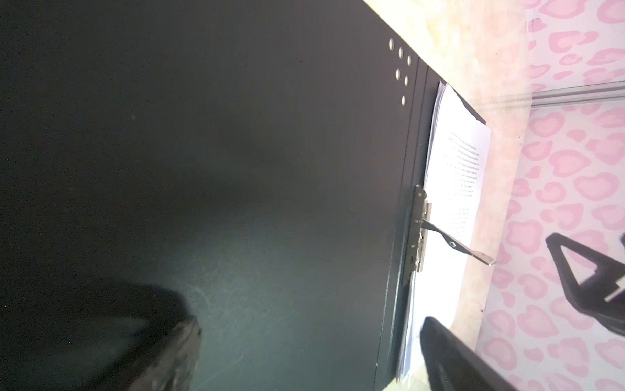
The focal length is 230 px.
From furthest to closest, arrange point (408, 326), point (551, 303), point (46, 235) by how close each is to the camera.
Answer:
point (551, 303) → point (408, 326) → point (46, 235)

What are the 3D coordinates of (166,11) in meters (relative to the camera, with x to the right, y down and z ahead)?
(-0.049, -0.058, 0.078)

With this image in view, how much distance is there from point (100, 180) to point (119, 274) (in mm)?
30

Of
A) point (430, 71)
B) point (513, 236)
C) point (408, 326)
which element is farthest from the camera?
point (513, 236)

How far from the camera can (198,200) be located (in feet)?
0.304

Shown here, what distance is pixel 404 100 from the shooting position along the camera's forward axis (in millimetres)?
193

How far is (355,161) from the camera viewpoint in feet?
0.519

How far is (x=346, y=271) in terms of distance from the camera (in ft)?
0.547

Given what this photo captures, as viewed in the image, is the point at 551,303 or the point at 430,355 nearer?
the point at 430,355

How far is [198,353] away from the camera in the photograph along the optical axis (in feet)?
0.304

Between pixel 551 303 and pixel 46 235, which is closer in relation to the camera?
pixel 46 235

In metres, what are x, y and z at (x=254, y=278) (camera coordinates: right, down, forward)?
(-0.029, 0.039, 0.115)

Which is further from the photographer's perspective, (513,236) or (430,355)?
(513,236)

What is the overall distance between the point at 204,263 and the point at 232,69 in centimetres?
7.6

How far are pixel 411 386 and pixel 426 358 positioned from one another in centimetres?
29.3

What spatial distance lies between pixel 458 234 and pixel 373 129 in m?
0.273

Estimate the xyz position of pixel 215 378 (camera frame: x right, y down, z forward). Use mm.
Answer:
(-46, 82, 109)

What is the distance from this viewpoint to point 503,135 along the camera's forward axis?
479mm

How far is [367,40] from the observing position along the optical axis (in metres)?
0.151

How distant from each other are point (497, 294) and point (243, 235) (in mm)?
830

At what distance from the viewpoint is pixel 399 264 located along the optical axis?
22.4cm

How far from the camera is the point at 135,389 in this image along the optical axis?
0.198 ft

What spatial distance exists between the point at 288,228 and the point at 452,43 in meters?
0.261
